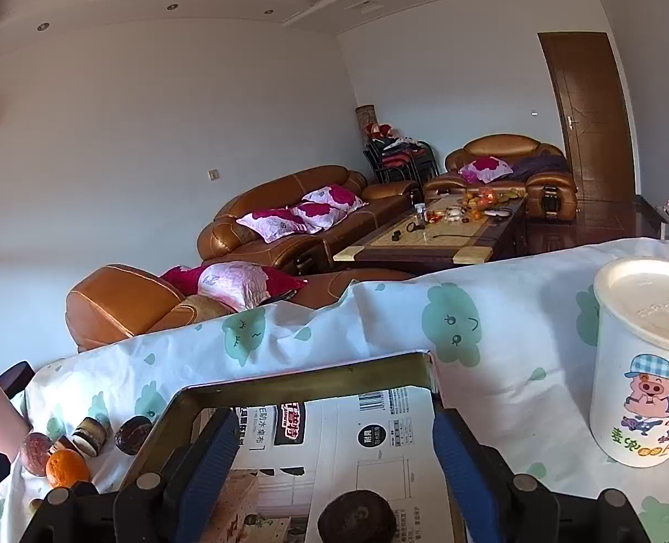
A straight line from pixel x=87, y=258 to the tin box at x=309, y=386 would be 95.9 inches long.
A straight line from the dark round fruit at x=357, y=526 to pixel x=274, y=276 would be 56.7 inches long.
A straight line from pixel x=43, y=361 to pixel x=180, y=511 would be 100.8 inches long.
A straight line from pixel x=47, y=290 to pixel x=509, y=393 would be 100.4 inches long.
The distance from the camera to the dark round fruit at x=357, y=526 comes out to 4.9 inches.
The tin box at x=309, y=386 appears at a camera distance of 9.2 inches.
